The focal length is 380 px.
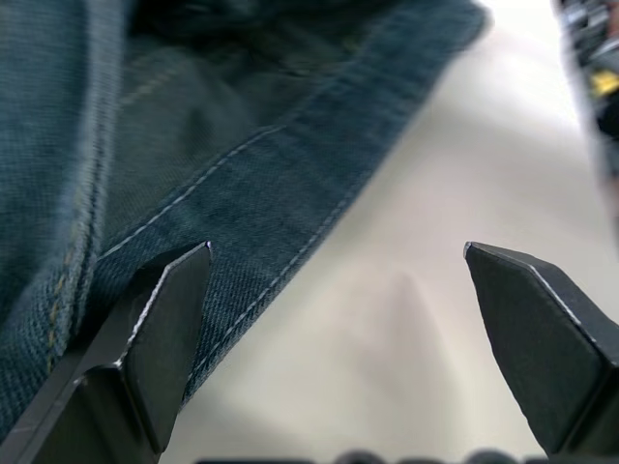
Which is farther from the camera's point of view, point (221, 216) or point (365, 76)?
point (365, 76)

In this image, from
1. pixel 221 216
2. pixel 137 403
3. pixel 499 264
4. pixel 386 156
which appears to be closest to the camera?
pixel 137 403

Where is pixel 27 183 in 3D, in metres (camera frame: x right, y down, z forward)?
(-0.062, -0.011, 0.083)

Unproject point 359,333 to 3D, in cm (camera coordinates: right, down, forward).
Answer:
(1.5, 3.1, 11.5)

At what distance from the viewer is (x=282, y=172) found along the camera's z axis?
0.121 m

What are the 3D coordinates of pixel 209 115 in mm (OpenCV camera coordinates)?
(-34, -39, 129)

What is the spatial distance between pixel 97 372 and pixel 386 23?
18.4cm

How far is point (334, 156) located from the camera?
0.130m

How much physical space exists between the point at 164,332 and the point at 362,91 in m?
0.120

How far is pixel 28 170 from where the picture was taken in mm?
84

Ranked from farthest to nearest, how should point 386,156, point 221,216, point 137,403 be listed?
1. point 386,156
2. point 221,216
3. point 137,403

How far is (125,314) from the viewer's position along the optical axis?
0.205 feet

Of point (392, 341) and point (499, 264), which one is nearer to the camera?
point (499, 264)

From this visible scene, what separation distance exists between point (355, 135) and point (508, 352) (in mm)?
86

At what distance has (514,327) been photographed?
0.261ft

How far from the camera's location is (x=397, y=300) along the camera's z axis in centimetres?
12.3

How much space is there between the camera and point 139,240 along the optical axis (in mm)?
95

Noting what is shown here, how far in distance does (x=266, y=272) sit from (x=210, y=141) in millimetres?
48

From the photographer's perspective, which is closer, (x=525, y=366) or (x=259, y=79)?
(x=525, y=366)

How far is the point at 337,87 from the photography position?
14.9cm

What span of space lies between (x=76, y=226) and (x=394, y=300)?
0.090m

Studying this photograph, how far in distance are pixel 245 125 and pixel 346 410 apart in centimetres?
9.4

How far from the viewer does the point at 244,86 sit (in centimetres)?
14.4
